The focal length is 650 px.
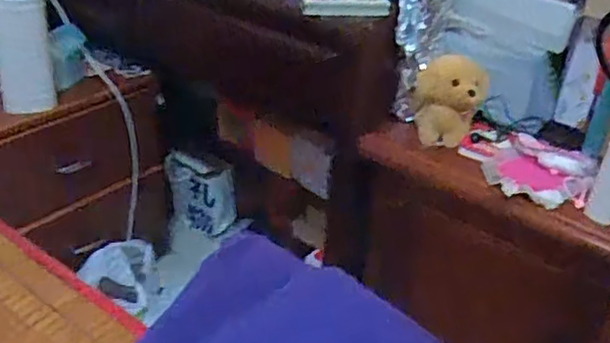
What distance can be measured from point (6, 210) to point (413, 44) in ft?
2.466

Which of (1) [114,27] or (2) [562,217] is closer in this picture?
(2) [562,217]

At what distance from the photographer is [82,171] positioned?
1188 mm

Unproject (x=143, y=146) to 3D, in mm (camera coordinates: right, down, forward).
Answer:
(-354, -55, 1415)

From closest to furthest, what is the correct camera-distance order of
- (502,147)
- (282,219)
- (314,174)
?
(502,147) → (314,174) → (282,219)

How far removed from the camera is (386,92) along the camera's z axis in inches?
41.35

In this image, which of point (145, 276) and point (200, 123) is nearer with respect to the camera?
point (145, 276)

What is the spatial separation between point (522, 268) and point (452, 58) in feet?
1.008

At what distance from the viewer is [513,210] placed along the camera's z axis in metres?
0.849

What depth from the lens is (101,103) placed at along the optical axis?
1.160 meters

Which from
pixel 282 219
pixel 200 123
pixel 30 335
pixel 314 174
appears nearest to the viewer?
pixel 30 335

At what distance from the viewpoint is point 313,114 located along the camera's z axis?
1055mm

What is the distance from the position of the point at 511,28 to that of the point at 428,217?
0.992 ft

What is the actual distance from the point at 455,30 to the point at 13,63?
2.423 ft

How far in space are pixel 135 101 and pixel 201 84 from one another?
0.440 ft

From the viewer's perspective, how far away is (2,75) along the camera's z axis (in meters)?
1.132

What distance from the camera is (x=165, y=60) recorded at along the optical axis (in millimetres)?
1256

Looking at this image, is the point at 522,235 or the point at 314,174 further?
the point at 314,174

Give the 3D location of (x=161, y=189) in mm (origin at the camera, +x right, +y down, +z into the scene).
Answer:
(-332, 42, 1495)

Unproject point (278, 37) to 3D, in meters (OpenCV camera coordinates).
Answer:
(-0.038, -0.190, 0.919)

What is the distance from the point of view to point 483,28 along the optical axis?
3.131 feet

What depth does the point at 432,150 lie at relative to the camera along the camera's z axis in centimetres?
94.8

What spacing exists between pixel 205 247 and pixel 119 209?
0.385m
